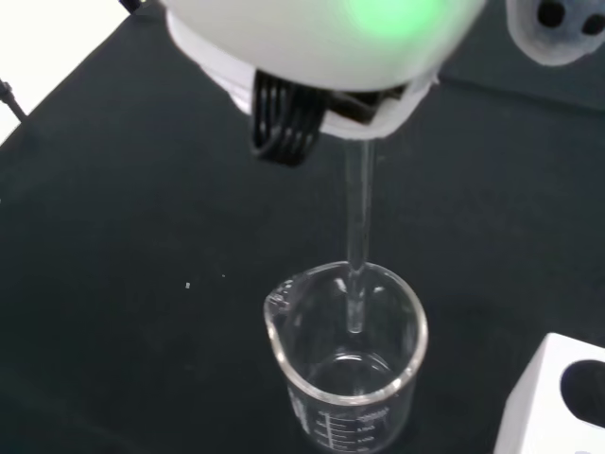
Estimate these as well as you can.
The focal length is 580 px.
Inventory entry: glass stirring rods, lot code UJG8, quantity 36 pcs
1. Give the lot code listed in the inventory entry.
UJG8
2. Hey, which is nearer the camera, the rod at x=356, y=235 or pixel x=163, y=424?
Pixel x=163, y=424
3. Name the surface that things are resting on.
A dark, matte tabletop
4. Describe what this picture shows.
A white robot gripper with a green glow holds a clear rod down into a clear glass beaker on a dark surface, with part of a white object with a round hole at the right edge.
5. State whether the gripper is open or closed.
The gripper looks closed, with a clear rod extending down from it.
